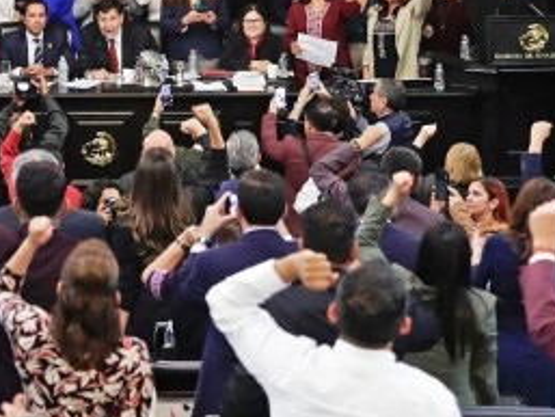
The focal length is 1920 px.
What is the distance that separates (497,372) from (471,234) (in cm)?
128

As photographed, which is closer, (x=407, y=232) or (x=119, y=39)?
(x=407, y=232)

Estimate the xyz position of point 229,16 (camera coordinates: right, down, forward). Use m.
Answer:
(-0.35, -1.41, 14.10)

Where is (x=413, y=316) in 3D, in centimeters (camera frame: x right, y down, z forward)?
(39, 31, 562)

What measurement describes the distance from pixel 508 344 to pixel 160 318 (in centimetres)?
129

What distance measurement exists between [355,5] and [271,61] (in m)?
0.76

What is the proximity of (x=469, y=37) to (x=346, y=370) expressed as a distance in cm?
920

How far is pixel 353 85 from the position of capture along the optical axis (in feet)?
38.9

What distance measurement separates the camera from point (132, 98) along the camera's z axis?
1206cm

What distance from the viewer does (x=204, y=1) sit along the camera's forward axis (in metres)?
13.0

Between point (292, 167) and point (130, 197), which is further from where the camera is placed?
point (292, 167)

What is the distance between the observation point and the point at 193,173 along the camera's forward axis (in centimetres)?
877

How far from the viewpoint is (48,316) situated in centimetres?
533

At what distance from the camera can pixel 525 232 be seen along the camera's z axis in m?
6.88

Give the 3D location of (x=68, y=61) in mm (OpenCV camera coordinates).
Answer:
(-1377, -965, 12597)

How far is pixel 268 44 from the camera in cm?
1353

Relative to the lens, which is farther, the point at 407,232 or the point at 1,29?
the point at 1,29

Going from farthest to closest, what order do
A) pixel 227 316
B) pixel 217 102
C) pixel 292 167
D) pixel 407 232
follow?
pixel 217 102 > pixel 292 167 > pixel 407 232 > pixel 227 316

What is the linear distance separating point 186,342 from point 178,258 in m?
0.65

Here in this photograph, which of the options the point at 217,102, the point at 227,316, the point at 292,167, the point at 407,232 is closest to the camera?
the point at 227,316

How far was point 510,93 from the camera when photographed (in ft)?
40.9

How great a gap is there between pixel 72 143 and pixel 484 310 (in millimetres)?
6531

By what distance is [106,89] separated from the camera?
12.1m
